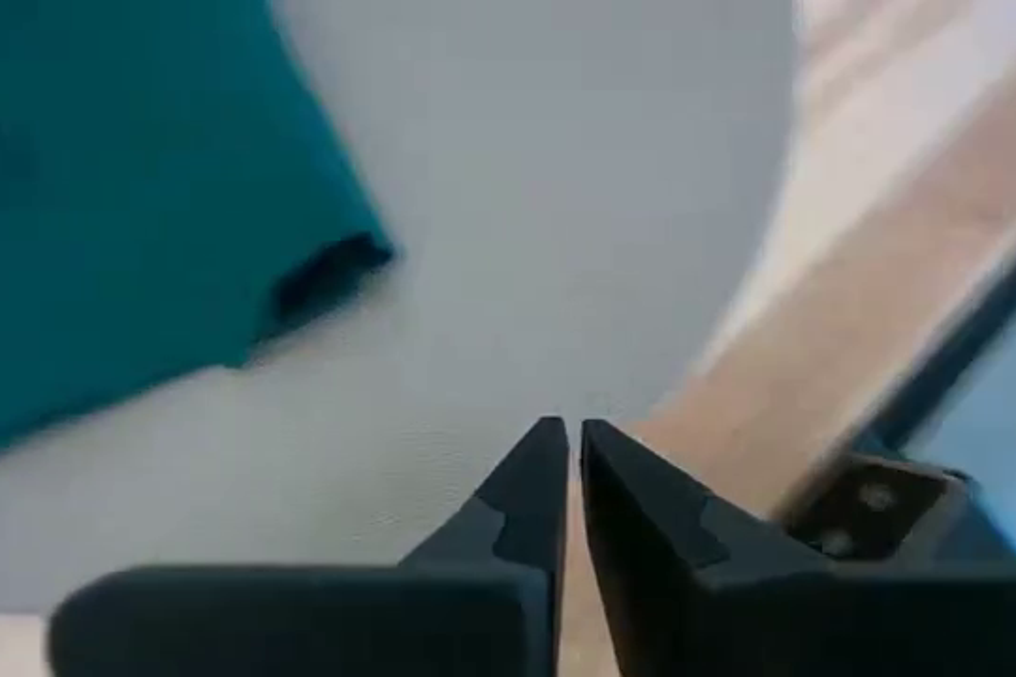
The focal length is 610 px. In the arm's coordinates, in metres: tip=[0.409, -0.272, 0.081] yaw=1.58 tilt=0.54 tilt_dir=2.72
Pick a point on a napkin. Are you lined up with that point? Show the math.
Napkin: pixel (89, 207)
Spot straight below the gripper: (502, 442)
Offset right in the picture ≈ -0.107 m
Offset up in the picture ≈ 0.059 m
Picture right, in the arm's axes = (cos(yaw), sin(yaw)) = (cos(1.58), sin(1.58)) = (-0.009, 1.000)
Picture up, in the arm's axes = (-sin(yaw), cos(yaw)) = (-1.000, -0.009)
Move = offset right · picture right + offset up · picture up = -0.107 · (-0.009, 1.000) + 0.059 · (-1.000, -0.009) = (-0.058, -0.108) m
New position = tip + move = (0.409, -0.272) + (-0.058, -0.108) = (0.351, -0.380) m
Distance to move = √((-0.058)² + (-0.108)²) = 0.123 m
Lined up (within 0.02 m)? 0.123 ≥ 0.02, so no
